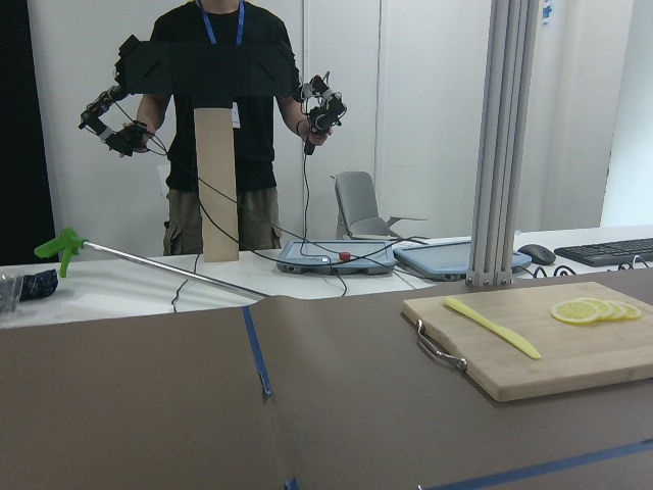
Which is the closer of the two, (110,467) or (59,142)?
(110,467)

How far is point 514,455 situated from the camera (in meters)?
0.382

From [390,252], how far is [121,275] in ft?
2.199

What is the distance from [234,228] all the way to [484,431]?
0.952 metres

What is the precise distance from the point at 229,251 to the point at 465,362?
870 mm

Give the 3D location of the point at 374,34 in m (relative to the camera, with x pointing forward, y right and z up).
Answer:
(2.493, 0.252, 1.122)

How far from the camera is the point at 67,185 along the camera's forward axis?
7.627ft

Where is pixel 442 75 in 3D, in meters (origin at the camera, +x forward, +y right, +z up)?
(2.641, 0.642, 0.961)

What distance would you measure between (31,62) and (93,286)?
1523 millimetres

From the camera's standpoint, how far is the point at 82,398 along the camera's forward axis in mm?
461

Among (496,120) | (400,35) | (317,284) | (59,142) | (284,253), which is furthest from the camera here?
(400,35)

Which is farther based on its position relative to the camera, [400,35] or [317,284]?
[400,35]

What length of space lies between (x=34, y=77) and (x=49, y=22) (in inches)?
11.52

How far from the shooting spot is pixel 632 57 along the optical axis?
2163 mm

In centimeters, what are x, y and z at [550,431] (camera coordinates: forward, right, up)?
(41.3, 19.5, -16.0)

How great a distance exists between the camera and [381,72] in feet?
8.374

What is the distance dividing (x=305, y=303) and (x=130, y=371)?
26.5 cm

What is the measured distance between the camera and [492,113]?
2.257 feet

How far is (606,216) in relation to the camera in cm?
235.2

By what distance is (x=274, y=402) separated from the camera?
455mm

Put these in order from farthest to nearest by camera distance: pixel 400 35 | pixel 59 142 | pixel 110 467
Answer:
pixel 400 35 → pixel 59 142 → pixel 110 467

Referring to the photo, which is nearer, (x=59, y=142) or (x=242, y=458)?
(x=242, y=458)

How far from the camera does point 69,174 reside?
7.592ft
